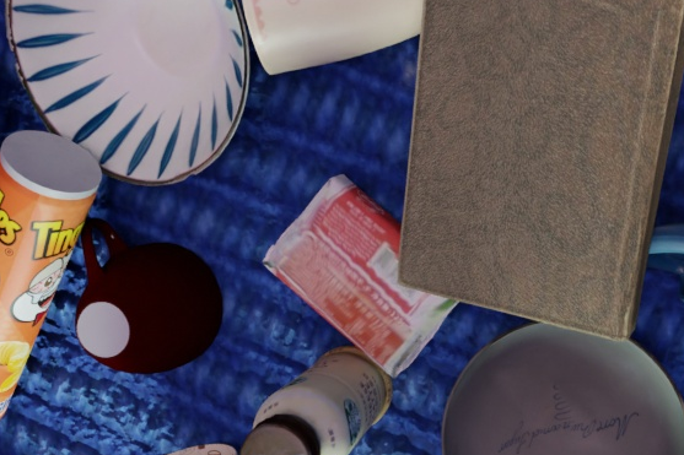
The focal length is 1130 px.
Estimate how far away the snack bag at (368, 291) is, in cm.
71.3
